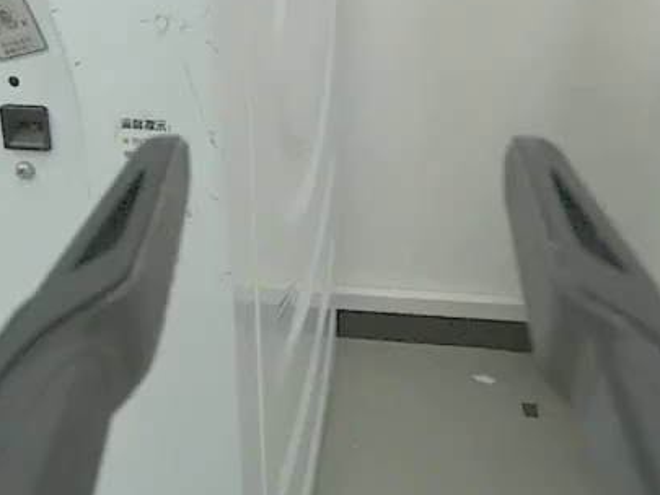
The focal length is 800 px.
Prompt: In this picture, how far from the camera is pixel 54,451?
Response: 7.5 cm

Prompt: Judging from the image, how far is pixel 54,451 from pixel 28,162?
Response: 33.4 cm

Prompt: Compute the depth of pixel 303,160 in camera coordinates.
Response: 60.1 cm

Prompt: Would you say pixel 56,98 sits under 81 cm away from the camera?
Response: yes

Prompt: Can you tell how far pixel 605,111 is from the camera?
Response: 84.8 cm

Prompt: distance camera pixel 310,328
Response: 72.0 cm

